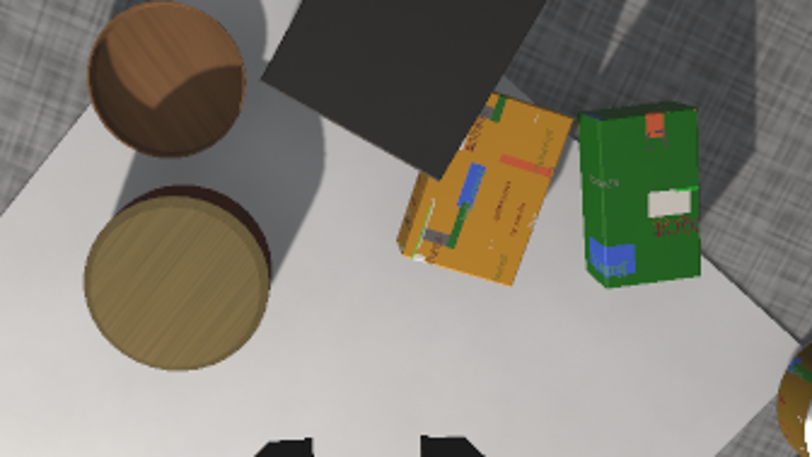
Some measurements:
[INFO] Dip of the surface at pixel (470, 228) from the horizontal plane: 0°
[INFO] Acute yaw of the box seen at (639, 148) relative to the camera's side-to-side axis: 84°
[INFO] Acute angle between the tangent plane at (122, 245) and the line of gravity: 89°
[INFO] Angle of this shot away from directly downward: 16°
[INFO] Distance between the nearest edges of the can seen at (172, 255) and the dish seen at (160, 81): 1.4 cm
